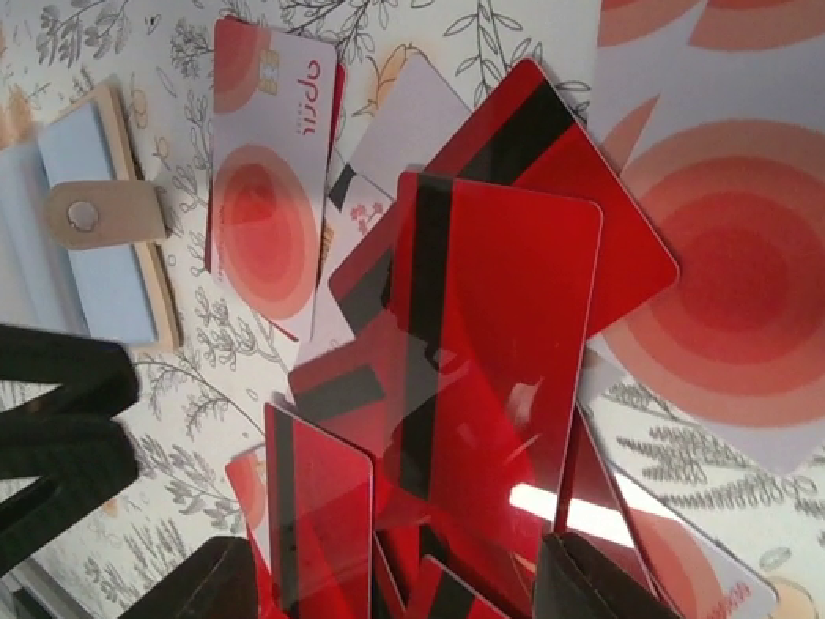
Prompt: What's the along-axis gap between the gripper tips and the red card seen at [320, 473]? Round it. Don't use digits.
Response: ten centimetres

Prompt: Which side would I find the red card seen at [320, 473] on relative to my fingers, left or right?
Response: left

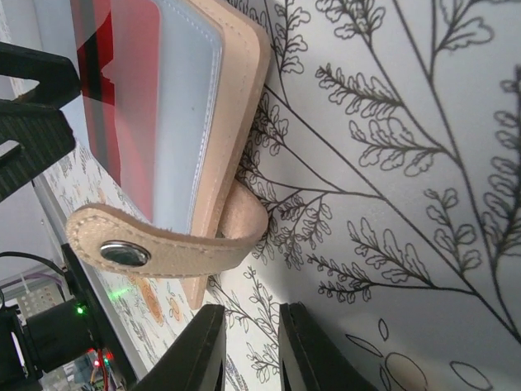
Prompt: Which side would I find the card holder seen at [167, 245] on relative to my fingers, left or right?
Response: left

